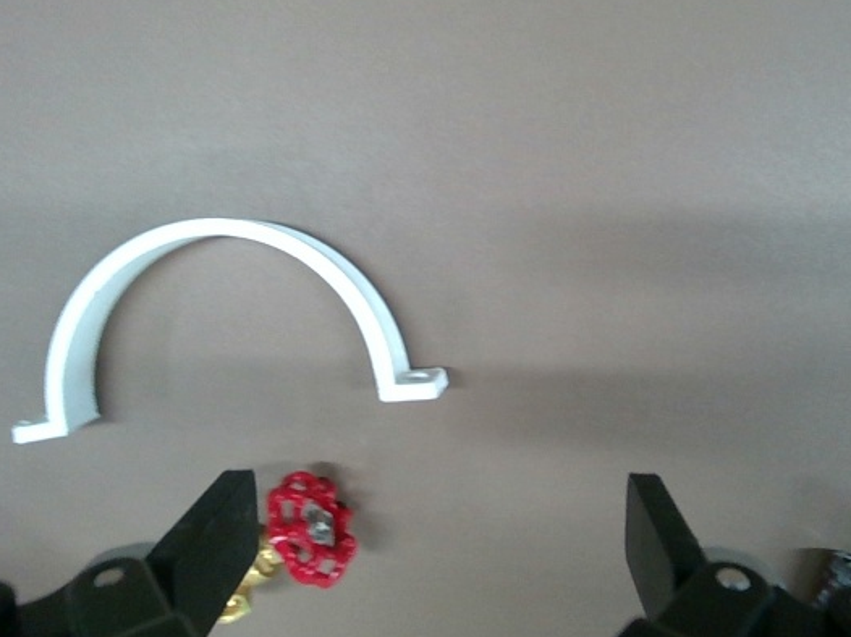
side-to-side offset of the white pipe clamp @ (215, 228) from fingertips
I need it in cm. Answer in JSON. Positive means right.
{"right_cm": -10.8}
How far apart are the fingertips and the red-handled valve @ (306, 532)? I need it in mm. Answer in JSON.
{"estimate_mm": 132}
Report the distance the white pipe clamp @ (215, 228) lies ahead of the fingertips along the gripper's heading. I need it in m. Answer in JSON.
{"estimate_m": 0.121}
